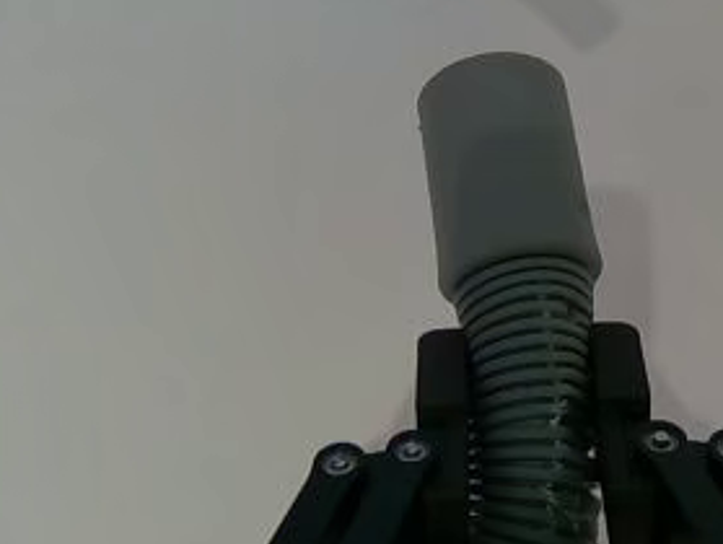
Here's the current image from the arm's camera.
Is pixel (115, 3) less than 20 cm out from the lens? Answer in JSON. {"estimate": false}
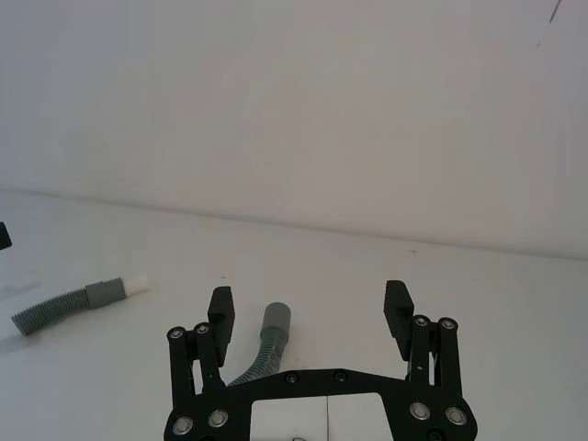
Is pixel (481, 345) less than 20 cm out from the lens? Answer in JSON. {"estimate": false}
